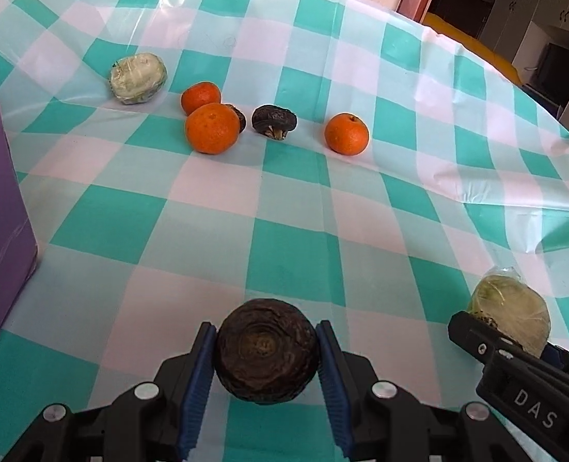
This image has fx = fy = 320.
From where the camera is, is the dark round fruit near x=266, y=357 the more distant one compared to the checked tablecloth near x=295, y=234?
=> no
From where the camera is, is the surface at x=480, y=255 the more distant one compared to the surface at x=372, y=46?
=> no
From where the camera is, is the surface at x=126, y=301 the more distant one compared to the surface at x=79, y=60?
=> no
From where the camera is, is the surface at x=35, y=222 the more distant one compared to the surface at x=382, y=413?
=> yes
